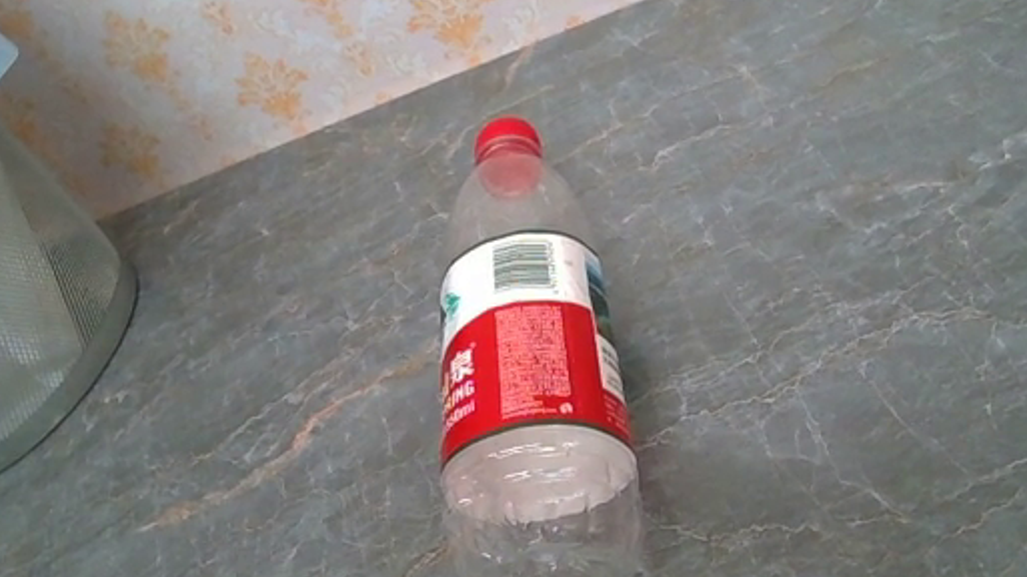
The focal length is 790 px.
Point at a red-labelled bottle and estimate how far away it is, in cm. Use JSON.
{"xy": [537, 437], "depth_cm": 24.4}
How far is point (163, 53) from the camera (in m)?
0.541
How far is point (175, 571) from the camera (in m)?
0.361
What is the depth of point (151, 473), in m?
0.413
